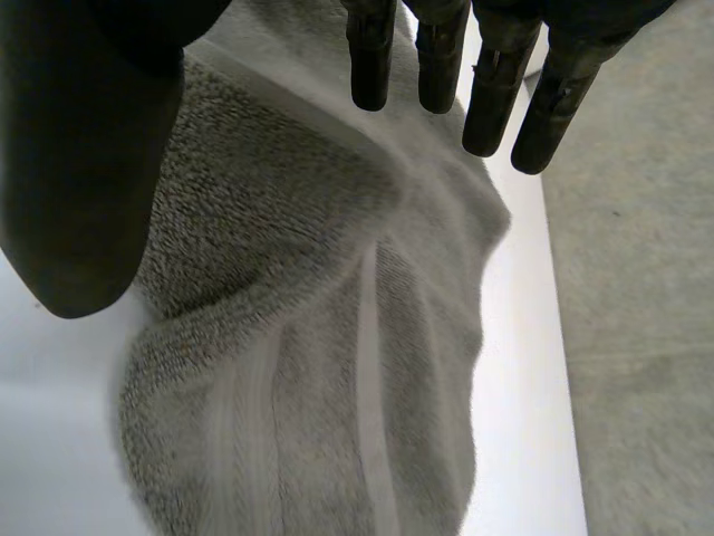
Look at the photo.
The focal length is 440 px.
1. Determine whether the spot at pixel (472,490) is positioned farther from the camera than the spot at pixel (575,391).
nope
2. Determine whether the spot at pixel (553,179) is positioned farther from the camera than the spot at pixel (643,286).
yep
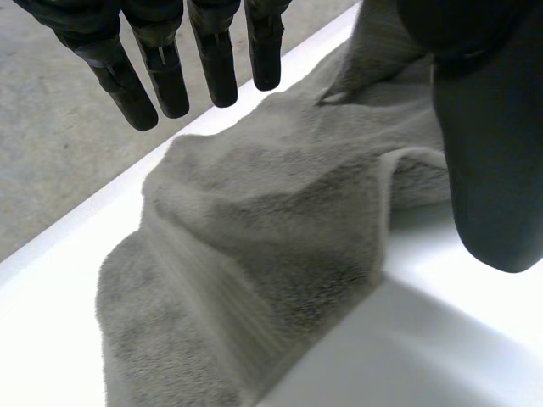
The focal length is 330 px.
3. Determine whether the spot at pixel (28,108) is positioned farther from the camera than the spot at pixel (324,43).
nope
4. Determine whether the spot at pixel (45,119) is positioned farther from the camera than the spot at pixel (55,331).
yep
